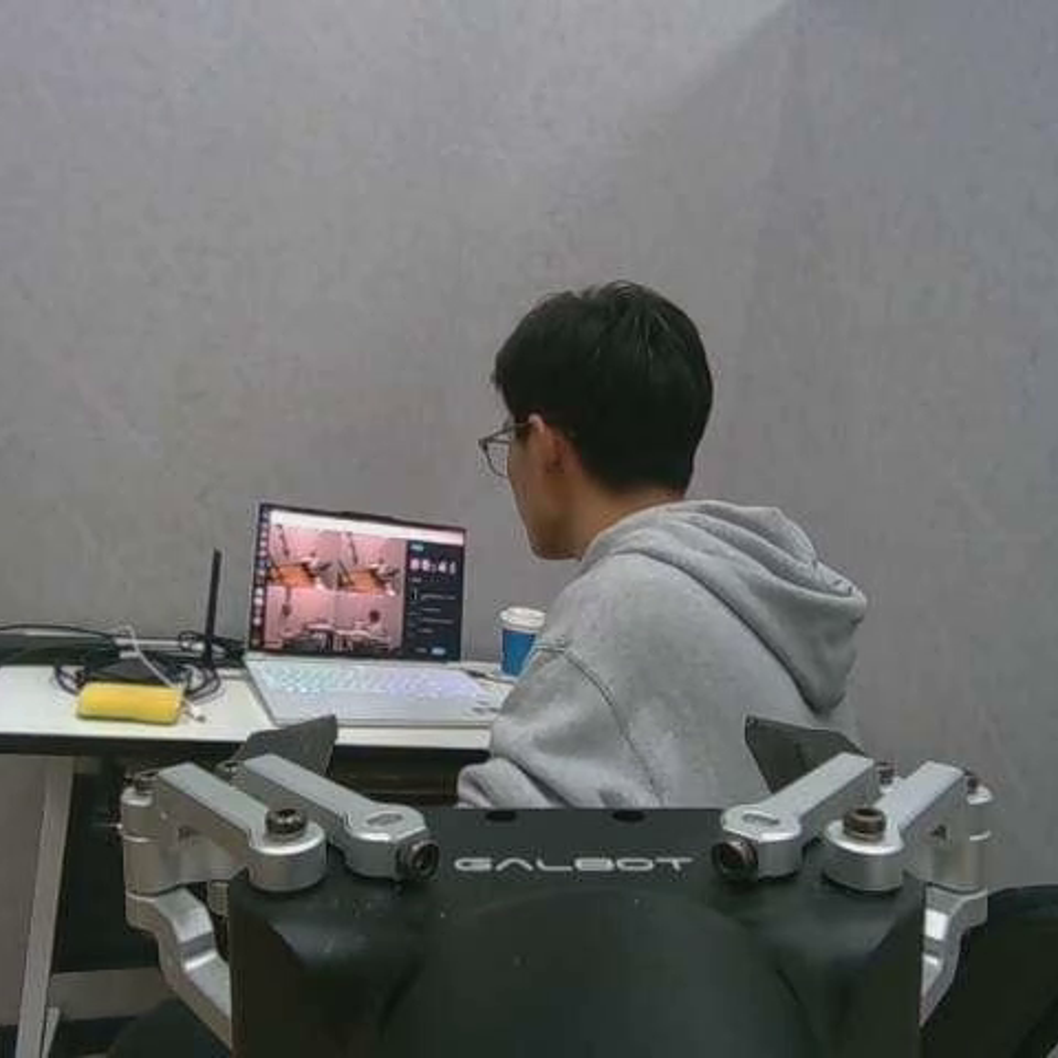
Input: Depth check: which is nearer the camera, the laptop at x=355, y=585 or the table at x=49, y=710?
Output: table
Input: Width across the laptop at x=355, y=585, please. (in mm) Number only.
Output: 341
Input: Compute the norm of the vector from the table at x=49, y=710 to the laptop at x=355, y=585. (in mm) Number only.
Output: 483
